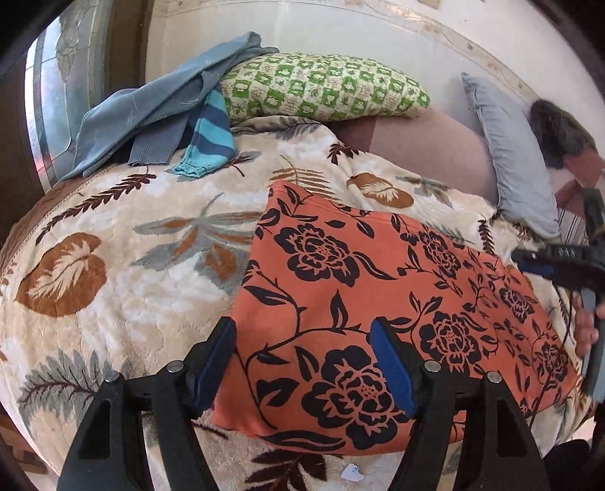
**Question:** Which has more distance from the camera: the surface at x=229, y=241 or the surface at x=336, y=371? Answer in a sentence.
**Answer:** Of the surface at x=336, y=371 and the surface at x=229, y=241, the more remote from the camera is the surface at x=229, y=241.

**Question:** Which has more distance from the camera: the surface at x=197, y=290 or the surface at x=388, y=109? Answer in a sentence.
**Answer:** Of the surface at x=388, y=109 and the surface at x=197, y=290, the more remote from the camera is the surface at x=388, y=109.

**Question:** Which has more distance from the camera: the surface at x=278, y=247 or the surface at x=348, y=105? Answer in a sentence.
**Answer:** Of the surface at x=348, y=105 and the surface at x=278, y=247, the more remote from the camera is the surface at x=348, y=105.

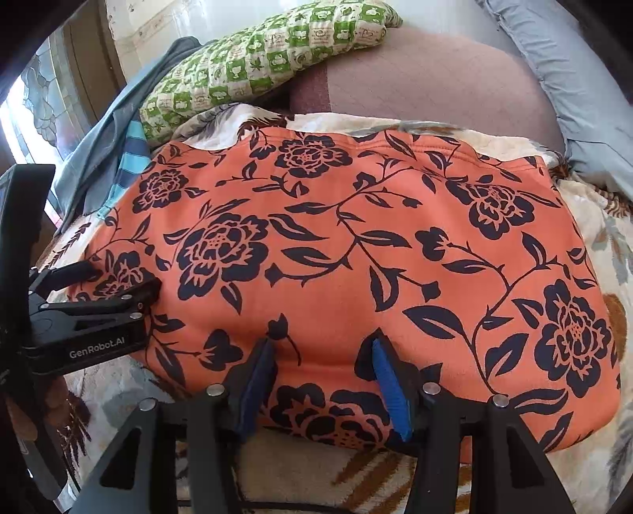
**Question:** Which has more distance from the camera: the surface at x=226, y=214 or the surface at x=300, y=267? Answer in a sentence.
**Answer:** Of the surface at x=300, y=267 and the surface at x=226, y=214, the more remote from the camera is the surface at x=226, y=214.

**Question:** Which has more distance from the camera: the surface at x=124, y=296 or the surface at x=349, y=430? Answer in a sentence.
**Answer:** Of the surface at x=349, y=430 and the surface at x=124, y=296, the more remote from the camera is the surface at x=124, y=296.

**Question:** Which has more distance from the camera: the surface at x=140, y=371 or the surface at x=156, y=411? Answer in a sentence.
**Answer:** Of the surface at x=156, y=411 and the surface at x=140, y=371, the more remote from the camera is the surface at x=140, y=371.

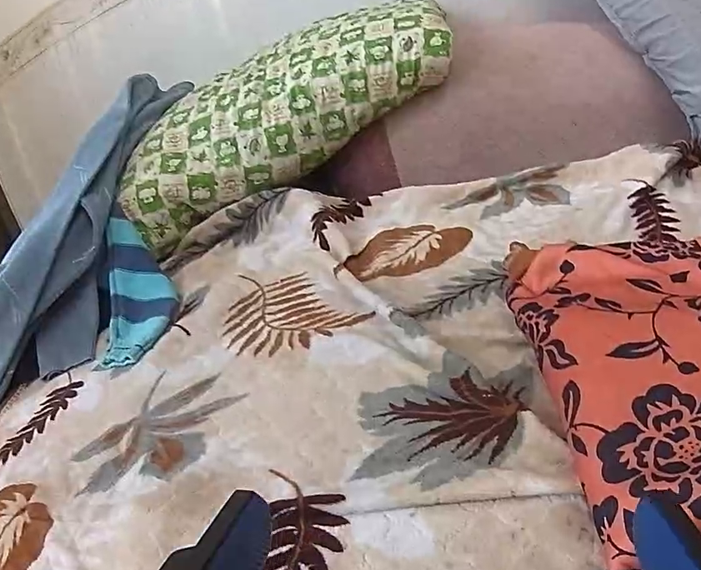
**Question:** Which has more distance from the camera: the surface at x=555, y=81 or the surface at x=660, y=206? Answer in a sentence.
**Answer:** Of the surface at x=660, y=206 and the surface at x=555, y=81, the more remote from the camera is the surface at x=555, y=81.

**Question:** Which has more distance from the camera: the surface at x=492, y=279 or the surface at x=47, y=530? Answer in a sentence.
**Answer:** Of the surface at x=47, y=530 and the surface at x=492, y=279, the more remote from the camera is the surface at x=492, y=279.

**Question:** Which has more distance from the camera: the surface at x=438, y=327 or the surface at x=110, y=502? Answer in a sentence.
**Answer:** Of the surface at x=110, y=502 and the surface at x=438, y=327, the more remote from the camera is the surface at x=438, y=327.

